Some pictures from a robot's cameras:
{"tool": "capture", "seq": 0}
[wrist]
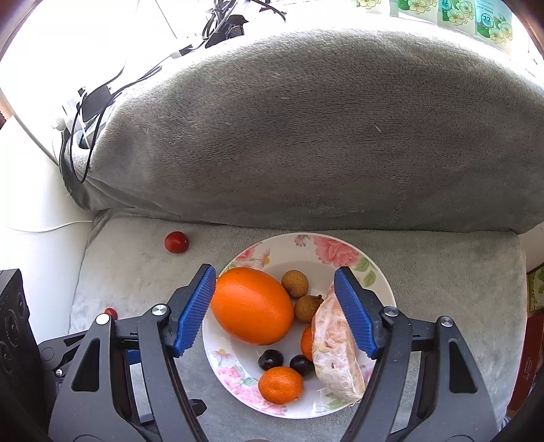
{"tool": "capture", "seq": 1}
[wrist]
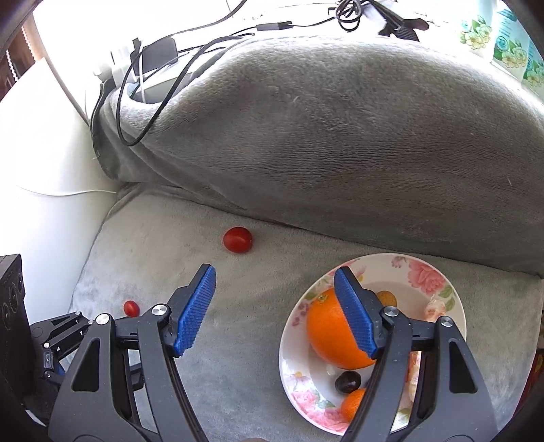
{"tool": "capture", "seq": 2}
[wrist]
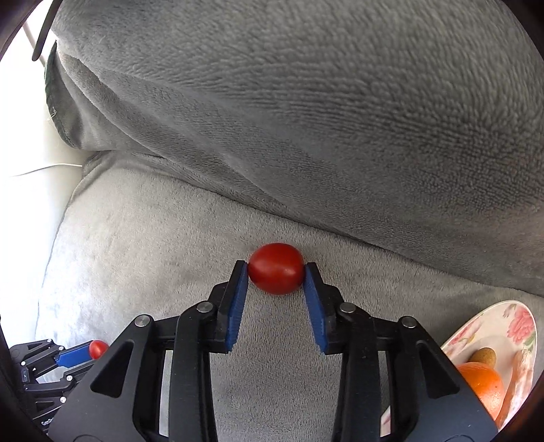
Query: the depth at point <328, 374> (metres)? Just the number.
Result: 0.09
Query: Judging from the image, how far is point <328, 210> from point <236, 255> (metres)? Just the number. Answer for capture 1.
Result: 0.12
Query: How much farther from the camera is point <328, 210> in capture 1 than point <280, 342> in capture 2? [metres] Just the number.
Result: 0.08
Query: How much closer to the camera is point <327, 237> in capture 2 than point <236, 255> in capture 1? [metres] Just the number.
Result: 0.12
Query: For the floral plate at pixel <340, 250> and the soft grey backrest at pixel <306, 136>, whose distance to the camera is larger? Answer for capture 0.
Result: floral plate
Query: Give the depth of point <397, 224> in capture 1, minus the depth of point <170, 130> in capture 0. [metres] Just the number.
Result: 0.05
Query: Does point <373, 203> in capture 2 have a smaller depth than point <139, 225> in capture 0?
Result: yes
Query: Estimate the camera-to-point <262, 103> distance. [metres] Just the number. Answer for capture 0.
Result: 0.10
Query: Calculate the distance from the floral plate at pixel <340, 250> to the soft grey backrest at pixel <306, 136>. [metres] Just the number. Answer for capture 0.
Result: 0.11
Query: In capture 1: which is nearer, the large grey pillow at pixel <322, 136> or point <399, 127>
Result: point <399, 127>
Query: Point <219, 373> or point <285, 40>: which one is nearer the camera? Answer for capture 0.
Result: point <285, 40>
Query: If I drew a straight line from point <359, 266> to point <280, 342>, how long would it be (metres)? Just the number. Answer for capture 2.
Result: 0.06
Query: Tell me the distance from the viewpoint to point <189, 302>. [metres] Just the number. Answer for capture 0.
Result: 0.08
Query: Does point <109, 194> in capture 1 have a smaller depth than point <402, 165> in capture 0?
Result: no
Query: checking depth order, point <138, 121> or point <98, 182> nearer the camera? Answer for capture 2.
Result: point <138, 121>
